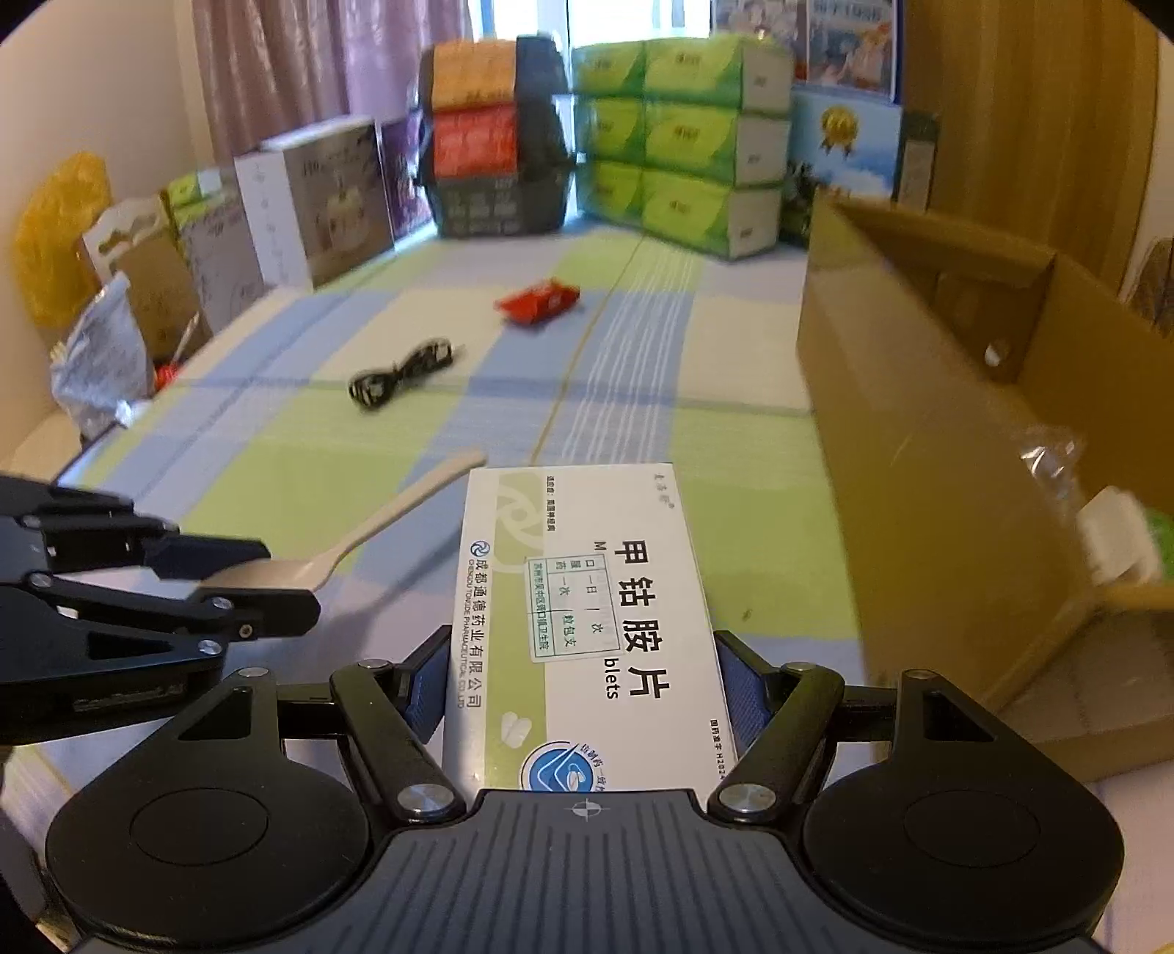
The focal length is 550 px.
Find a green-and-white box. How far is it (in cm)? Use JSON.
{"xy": [585, 677], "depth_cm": 11.7}
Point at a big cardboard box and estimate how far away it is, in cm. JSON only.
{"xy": [1017, 604], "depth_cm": 9.8}
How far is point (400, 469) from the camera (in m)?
0.31
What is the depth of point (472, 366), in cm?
38.8
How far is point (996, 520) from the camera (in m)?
0.11
